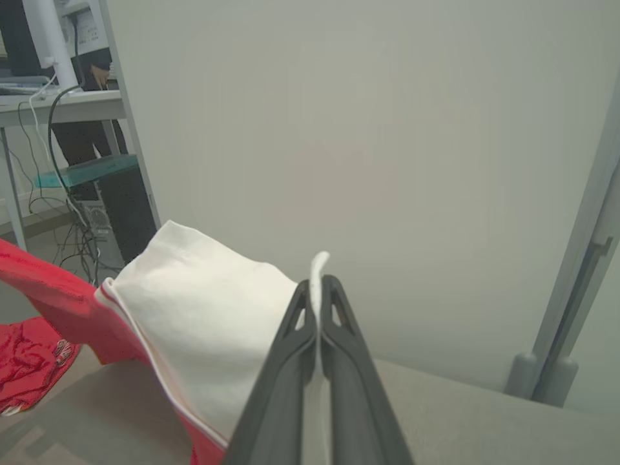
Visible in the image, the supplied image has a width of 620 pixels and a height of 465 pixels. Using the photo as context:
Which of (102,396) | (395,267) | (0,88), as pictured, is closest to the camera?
(102,396)

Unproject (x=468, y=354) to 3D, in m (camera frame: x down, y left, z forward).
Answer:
(0.241, -0.312, 0.622)

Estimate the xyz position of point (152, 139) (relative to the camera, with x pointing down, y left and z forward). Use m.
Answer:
(-0.205, 0.345, 0.699)

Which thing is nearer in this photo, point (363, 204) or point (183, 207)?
point (363, 204)

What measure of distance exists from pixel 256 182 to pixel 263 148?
0.253 ft

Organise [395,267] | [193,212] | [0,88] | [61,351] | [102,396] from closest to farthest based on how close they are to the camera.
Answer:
1. [102,396]
2. [61,351]
3. [395,267]
4. [193,212]
5. [0,88]

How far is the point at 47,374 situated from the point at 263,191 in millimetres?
457

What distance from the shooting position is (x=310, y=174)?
60.9 cm

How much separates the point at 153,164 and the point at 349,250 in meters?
0.48

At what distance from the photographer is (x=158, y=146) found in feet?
2.31

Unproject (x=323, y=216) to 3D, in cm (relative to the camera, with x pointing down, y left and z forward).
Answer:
(-3.3, -2.7, 64.9)

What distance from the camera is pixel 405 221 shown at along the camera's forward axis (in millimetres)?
573

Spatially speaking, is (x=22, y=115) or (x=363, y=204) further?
(x=22, y=115)

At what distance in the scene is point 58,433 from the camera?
35.8 centimetres

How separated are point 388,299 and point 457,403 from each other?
0.885 feet

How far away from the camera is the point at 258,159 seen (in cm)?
63.2

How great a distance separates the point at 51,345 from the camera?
1.603 ft

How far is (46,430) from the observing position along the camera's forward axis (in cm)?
36.2

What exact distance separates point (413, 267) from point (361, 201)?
0.16m

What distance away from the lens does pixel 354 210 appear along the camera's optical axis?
61.2cm

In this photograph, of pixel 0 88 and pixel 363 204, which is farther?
pixel 0 88

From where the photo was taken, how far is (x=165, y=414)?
0.38 m

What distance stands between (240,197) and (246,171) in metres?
0.07
